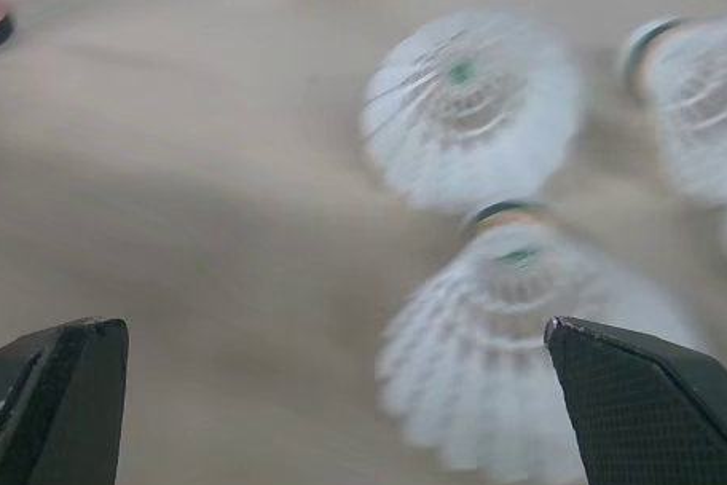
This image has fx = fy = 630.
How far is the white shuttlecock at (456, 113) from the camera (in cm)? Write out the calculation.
Physical size ≈ 7.5 cm
Endpoints: (364, 134), (582, 86)
Size in pixels = √((582 − 364)² + (134 − 86)²) = 223 px
Distance = focal length × physical size ÷ size in pixels = 630 × 7.5 ÷ 223 = 21.2 cm
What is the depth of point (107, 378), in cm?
8.8
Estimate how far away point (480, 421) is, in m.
0.149
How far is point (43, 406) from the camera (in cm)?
6.7
